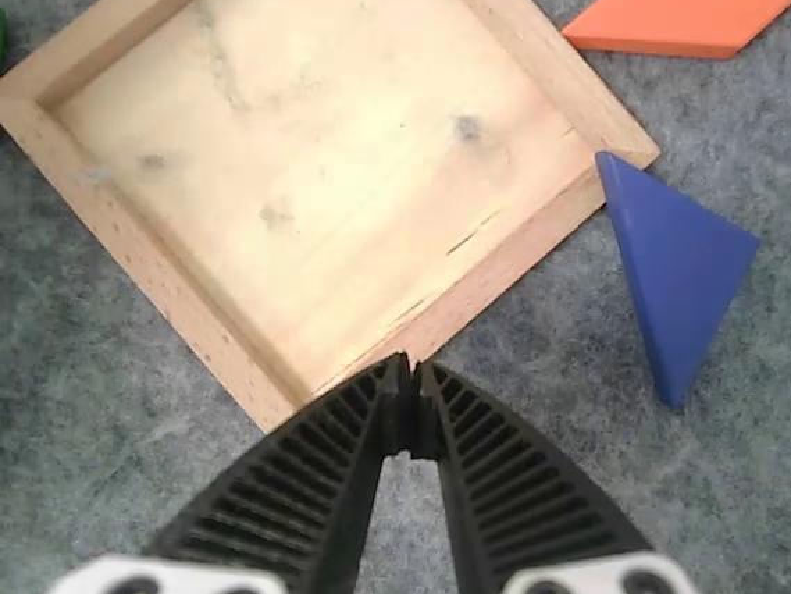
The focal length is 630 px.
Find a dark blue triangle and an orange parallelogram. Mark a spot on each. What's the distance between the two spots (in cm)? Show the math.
Dark blue triangle: at (673, 269), depth ≈ 16.1 cm
Orange parallelogram: at (695, 2), depth ≈ 17.0 cm
Offset across the image ≈ 7.2 cm
Depth offset = 17.0 - 16.1 = 0.9 cm
Total distance = sqrt(offset across the image^2 + depth offset^2) = sqrt(7.2^2 + 0.9^2) = 7.3 cm
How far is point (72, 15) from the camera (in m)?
0.172
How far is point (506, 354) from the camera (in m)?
0.169
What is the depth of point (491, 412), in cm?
11.2
